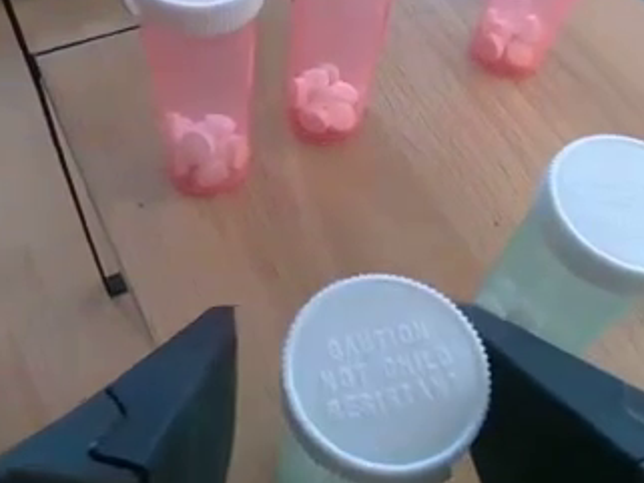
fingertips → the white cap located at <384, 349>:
2.7 centimeters.
